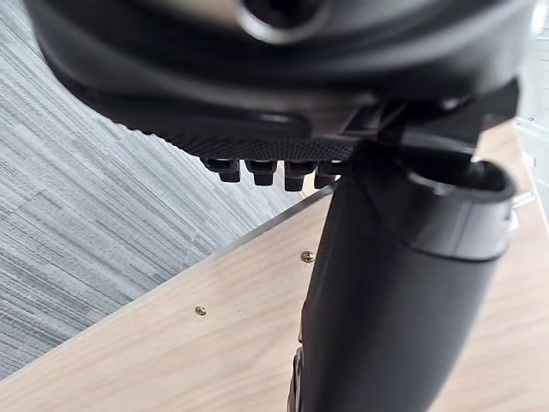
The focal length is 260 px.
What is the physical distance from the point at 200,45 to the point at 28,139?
1060 millimetres

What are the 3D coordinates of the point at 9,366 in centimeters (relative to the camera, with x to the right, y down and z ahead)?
(-57.2, 30.3, 51.0)

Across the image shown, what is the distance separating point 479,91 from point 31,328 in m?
0.851

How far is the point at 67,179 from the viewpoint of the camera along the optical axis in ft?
2.619

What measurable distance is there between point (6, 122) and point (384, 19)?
1095 mm

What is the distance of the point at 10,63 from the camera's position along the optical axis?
2.616ft

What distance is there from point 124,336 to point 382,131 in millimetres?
226

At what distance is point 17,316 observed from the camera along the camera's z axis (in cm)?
56.1

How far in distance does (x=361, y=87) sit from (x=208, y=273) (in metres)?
0.147

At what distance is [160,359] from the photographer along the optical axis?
0.194m

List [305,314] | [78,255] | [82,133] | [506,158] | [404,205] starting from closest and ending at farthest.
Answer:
[404,205], [305,314], [506,158], [78,255], [82,133]

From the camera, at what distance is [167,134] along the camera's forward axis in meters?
0.061

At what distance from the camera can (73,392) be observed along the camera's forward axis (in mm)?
228

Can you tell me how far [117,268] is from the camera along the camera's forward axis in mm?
801

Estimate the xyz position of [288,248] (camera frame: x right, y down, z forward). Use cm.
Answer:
(0.2, 1.7, 14.9)

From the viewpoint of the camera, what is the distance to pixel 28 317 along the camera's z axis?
1.893ft

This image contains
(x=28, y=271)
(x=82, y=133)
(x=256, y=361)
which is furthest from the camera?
(x=82, y=133)

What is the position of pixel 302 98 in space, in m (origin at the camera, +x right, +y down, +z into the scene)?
(0.003, -0.022, 0.046)

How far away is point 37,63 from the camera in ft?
2.908

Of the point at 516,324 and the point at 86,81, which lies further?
the point at 516,324

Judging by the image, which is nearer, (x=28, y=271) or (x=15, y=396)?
(x=15, y=396)

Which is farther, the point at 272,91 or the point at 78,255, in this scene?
the point at 78,255

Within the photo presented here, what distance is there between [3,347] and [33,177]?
1.499 ft
